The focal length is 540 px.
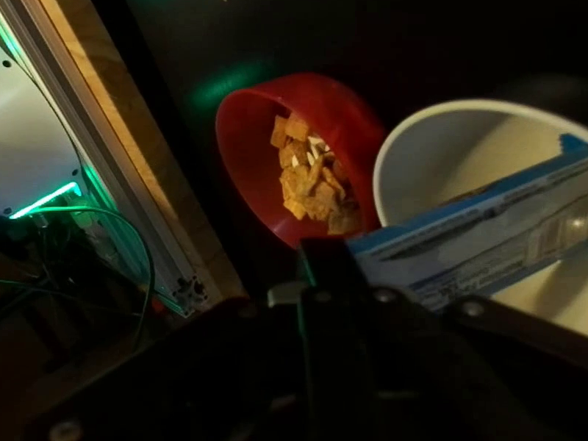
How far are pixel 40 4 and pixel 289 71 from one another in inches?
10.87

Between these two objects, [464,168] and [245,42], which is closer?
[464,168]

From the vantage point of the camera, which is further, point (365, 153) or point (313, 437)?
point (365, 153)

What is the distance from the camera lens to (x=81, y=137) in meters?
0.50

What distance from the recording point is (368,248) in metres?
0.17

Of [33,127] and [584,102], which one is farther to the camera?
[33,127]

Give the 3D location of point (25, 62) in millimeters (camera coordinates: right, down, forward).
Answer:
(-247, -146, 469)

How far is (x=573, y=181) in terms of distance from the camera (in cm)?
20.5

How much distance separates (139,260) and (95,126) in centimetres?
17.3

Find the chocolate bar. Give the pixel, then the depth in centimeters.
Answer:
[491, 242], 19.1 centimeters

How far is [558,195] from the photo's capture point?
20.3 centimetres

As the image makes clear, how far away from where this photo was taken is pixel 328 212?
1.004 ft

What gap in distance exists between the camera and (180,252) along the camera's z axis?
57.8 centimetres

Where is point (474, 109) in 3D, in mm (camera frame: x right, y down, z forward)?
(54, -34, 171)

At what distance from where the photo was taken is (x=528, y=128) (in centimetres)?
22.4

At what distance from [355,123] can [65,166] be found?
35.8cm

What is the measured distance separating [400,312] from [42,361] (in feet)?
7.32

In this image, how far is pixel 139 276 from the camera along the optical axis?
646 millimetres
